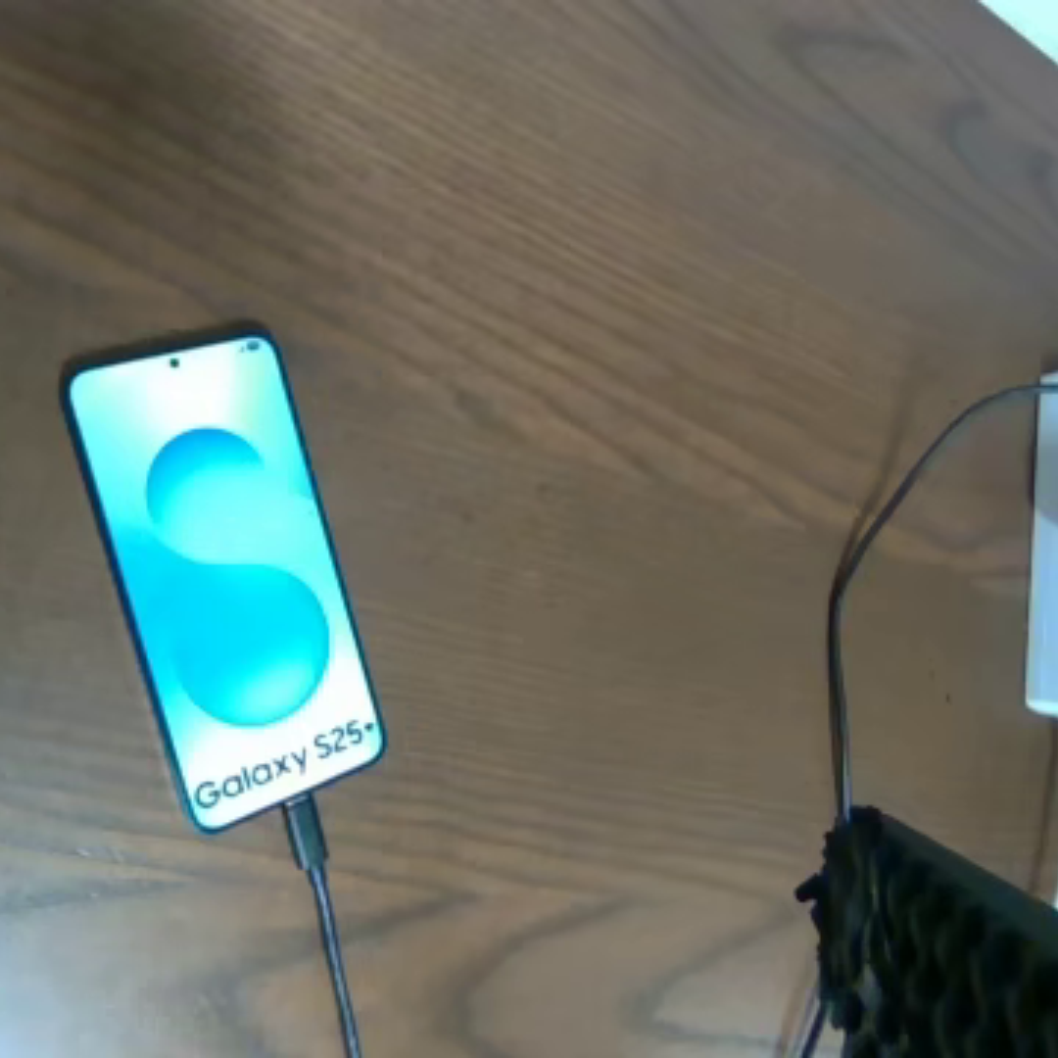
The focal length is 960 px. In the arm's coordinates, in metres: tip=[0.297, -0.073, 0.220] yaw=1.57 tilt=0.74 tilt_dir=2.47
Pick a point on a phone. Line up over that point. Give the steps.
Phone: at (177, 401)
Spot straight below the gripper: (20, 700)
Gap right in the picture ≈ 0.043 m
Gap up in the picture ≈ 0.097 m
Picture right, in the arm's axes = (cos(yaw), sin(yaw)) = (cos(1.57), sin(1.57)) = (0.001, 1.000)
Picture up, in the arm's axes = (-sin(yaw), cos(yaw)) = (-1.000, 0.001)
Move = gap right * picture right + gap up * picture up = 0.043 * (0.001, 1.000) + 0.097 * (-1.000, 0.001) = (-0.097, 0.043) m
Goal = tip + move = (0.297, -0.073) + (-0.097, 0.043) = (0.200, -0.030) m
Distance to move = sqrt((-0.097)^2 + 0.043^2) = 0.106 m
Lined up to begin with (within 0.02 m)? 0.106 >= 0.02, so no
